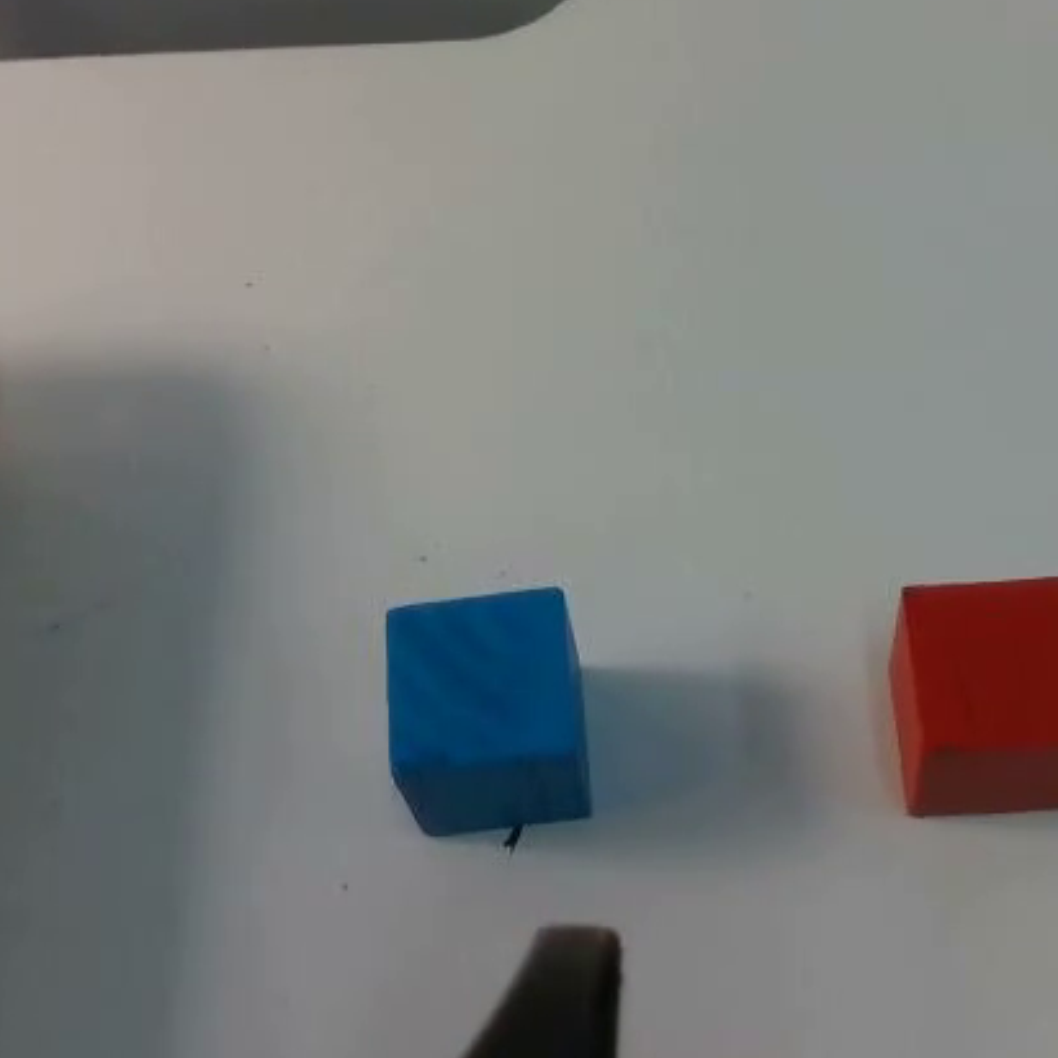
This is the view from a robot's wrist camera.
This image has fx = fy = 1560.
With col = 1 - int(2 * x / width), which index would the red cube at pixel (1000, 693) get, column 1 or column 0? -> column 0
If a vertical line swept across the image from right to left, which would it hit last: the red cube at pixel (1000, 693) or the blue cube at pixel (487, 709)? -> the blue cube
